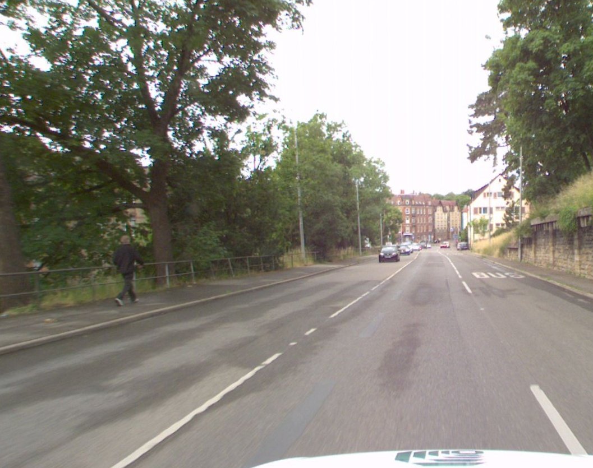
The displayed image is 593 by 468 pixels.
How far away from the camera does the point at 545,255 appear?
27.2 metres

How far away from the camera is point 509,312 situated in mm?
10887

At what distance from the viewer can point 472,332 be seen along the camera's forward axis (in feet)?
28.1

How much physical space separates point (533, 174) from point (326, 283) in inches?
844

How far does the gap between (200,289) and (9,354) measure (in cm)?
979

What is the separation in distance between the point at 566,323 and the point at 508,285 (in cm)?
910

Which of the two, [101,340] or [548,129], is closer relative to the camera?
[101,340]

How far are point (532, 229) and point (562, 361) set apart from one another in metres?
26.3

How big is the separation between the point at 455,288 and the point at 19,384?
13.0m

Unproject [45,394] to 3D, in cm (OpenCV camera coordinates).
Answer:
(-257, 171, 669)

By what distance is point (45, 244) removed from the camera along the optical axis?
742 inches

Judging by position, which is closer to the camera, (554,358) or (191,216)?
(554,358)

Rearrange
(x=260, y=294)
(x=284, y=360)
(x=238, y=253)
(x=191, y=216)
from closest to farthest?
(x=284, y=360), (x=260, y=294), (x=191, y=216), (x=238, y=253)

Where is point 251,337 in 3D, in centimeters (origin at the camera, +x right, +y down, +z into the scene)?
(-64, 170, 944)

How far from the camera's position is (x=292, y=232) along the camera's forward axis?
42769 mm

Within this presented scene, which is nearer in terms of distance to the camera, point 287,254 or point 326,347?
point 326,347

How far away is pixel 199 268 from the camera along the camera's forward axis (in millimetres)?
23317

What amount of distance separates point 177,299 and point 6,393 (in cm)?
949

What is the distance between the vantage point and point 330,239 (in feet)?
153

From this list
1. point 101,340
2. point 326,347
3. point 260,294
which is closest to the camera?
point 326,347

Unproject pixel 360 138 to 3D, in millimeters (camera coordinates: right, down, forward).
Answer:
(6998, -9826, 56942)

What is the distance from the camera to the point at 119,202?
2150cm

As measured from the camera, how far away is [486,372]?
591cm
